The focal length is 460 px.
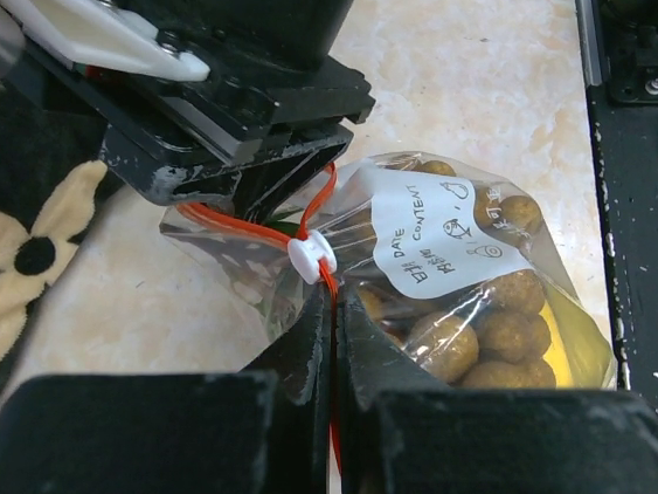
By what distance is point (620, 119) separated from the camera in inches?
14.79

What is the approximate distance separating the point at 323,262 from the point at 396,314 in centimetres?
3.2

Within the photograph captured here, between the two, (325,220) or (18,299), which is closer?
(325,220)

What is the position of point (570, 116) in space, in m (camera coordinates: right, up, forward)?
(0.206, 0.111, 0.382)

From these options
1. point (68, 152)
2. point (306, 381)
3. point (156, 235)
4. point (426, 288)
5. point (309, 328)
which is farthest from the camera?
point (156, 235)

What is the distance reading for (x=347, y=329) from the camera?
10.5 cm

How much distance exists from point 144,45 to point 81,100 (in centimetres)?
4.0

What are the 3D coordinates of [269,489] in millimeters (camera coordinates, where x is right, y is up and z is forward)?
(-5, -20, 38)

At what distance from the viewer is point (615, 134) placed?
0.373 m

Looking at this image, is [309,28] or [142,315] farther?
[142,315]

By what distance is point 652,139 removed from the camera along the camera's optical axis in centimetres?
36.8

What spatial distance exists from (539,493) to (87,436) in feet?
0.101

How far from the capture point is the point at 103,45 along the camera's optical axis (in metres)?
0.097

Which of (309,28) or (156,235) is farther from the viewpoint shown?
(156,235)

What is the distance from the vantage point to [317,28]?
124 millimetres

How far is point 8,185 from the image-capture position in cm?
28.4

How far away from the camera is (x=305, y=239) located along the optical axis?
0.149 m

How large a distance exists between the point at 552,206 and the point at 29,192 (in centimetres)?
37.9

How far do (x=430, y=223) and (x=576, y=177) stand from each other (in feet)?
0.834

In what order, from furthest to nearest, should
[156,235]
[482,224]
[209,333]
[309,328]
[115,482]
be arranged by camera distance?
[156,235], [209,333], [482,224], [309,328], [115,482]

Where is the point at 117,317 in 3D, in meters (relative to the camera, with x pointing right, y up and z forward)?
(-0.164, -0.055, 0.354)

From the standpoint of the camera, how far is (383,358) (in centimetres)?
8.8

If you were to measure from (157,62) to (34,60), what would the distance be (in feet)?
0.123
